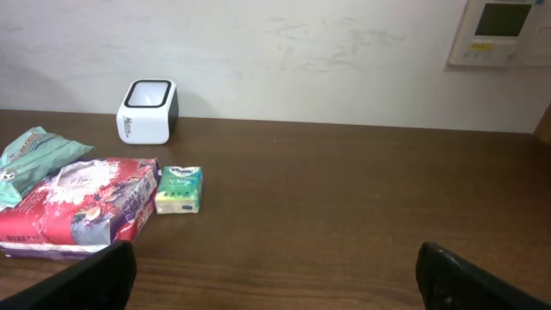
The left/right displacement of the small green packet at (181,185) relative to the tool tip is 0.12 metres to the left.
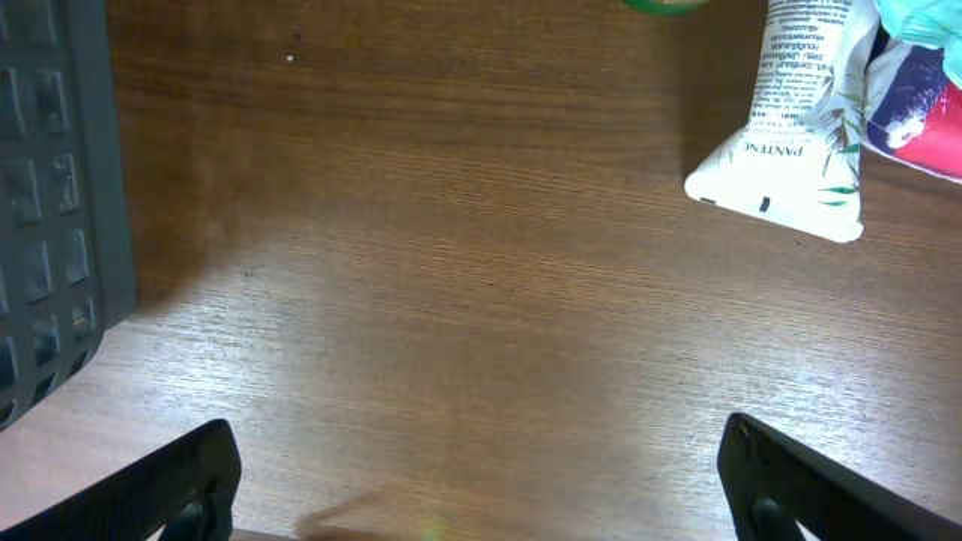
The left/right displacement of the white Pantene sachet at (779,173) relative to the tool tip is 0.13 metres to the right.
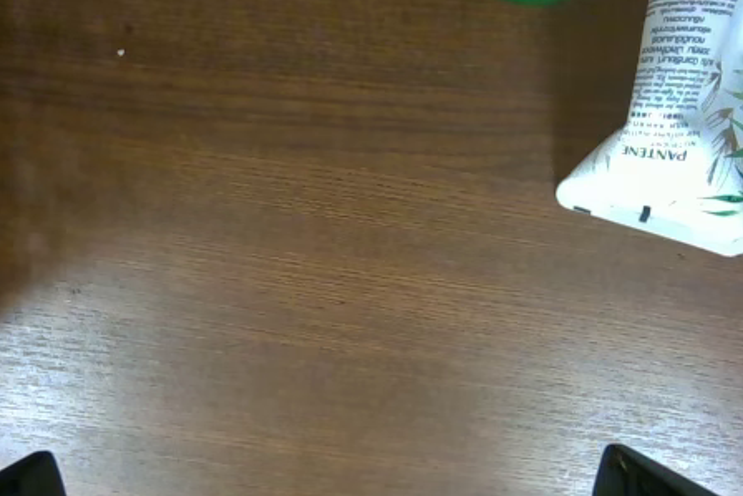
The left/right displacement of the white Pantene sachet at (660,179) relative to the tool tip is 0.13 metres to the right.
